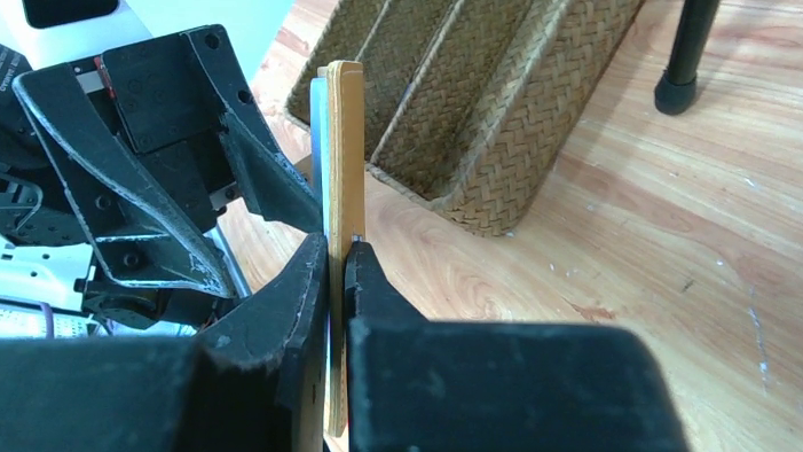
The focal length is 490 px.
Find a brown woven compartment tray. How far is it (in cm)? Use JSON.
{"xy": [502, 127], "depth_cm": 27.2}
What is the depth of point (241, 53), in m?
0.758
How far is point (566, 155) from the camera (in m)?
0.303
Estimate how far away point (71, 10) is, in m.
0.221
